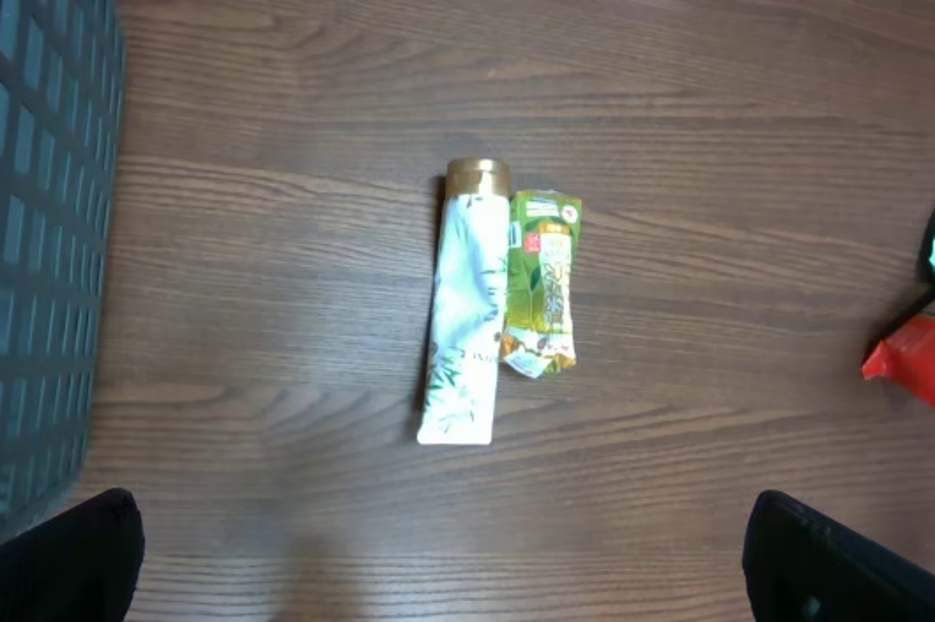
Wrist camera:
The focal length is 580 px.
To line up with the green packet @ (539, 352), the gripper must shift right.
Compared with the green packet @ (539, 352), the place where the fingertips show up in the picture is lower.
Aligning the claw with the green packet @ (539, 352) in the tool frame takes 3.0 inches right and 5.2 inches down.
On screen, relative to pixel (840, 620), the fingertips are higher.
